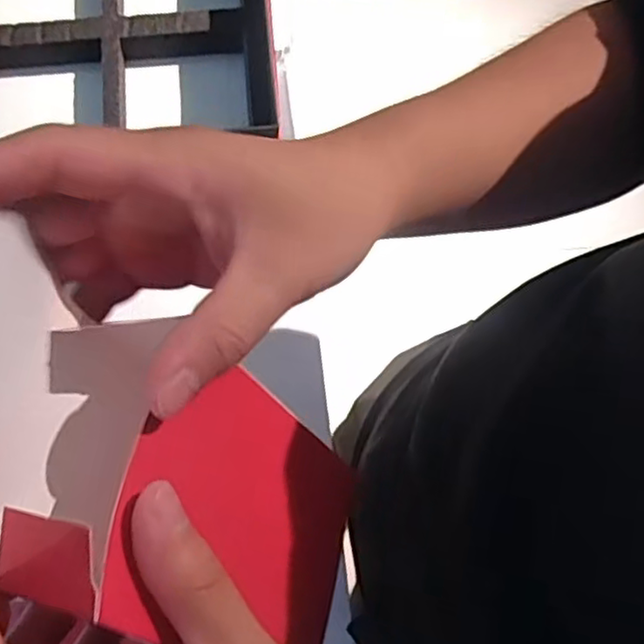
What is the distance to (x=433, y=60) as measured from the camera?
6.738 ft

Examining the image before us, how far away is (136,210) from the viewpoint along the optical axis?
0.19 m

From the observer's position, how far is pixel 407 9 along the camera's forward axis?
190.1 cm

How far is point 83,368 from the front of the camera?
0.21 m

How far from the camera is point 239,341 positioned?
18.3 cm

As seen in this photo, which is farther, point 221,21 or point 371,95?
point 371,95

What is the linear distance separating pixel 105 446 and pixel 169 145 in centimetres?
10.2

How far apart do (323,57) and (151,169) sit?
191.0 centimetres

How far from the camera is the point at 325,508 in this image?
26.1cm

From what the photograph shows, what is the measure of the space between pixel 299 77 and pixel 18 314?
1901 mm

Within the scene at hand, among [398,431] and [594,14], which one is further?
[398,431]

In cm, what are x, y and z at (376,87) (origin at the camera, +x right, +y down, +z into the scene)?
(15.7, -71.6, 207.6)

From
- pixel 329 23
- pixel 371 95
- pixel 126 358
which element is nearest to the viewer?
pixel 126 358

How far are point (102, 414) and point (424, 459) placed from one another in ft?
0.82

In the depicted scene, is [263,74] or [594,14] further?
[263,74]

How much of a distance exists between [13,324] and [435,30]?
6.612 feet

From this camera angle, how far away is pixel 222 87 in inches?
20.93

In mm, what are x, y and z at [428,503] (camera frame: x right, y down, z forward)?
(64, 113, 411)

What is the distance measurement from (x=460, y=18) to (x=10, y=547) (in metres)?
2.07

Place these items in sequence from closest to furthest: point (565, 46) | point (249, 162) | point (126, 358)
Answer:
1. point (249, 162)
2. point (126, 358)
3. point (565, 46)

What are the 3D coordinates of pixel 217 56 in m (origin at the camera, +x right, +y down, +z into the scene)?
(-0.085, -0.210, 0.520)

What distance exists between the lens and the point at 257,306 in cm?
18.6

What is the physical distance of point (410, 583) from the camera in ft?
1.29
